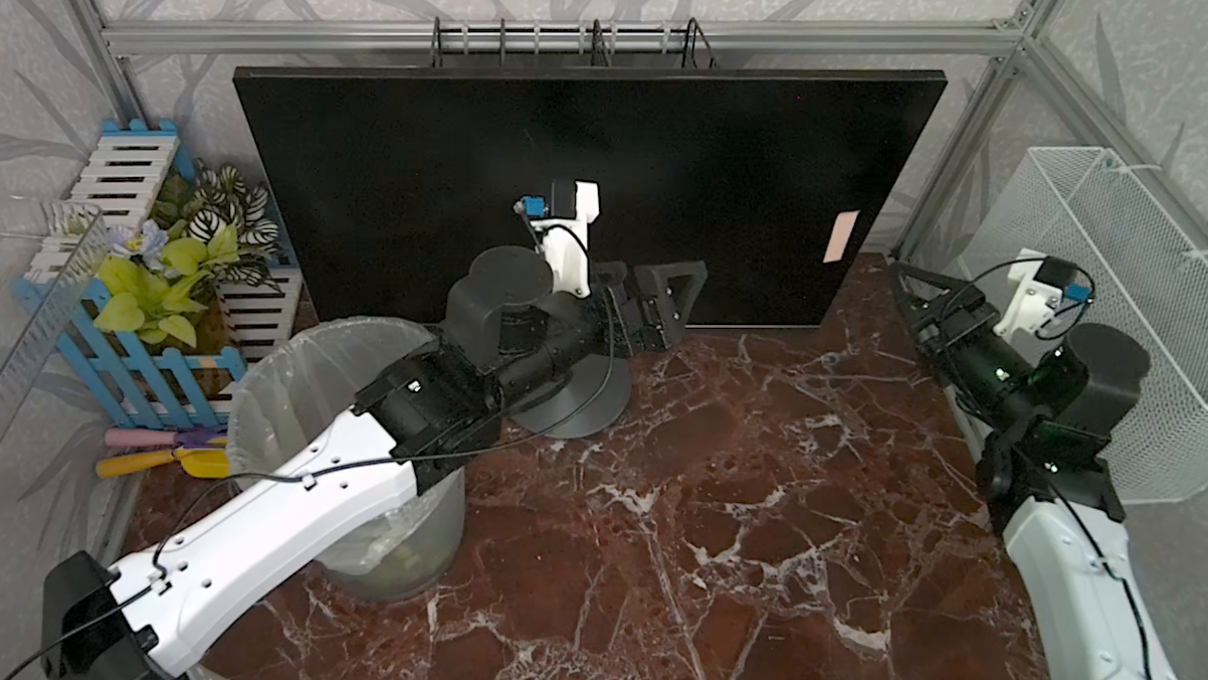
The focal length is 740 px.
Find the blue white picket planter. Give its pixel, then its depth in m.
(121, 182), 0.938 m
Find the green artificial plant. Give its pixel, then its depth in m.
(203, 217), 0.869 m
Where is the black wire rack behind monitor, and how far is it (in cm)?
(450, 39), 95.8 cm
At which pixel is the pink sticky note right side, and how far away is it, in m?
(835, 250), 0.796 m
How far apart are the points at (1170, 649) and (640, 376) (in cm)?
64.5
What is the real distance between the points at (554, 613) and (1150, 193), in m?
0.778
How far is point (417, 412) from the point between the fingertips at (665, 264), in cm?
26.7
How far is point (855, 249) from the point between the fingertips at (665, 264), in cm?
28.0
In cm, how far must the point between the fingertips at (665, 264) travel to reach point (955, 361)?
28.0
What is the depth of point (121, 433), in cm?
100.5
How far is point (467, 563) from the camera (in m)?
0.898
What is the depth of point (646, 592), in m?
0.880
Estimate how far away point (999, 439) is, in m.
0.609
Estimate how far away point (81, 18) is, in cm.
91.9
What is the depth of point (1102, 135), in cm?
82.5
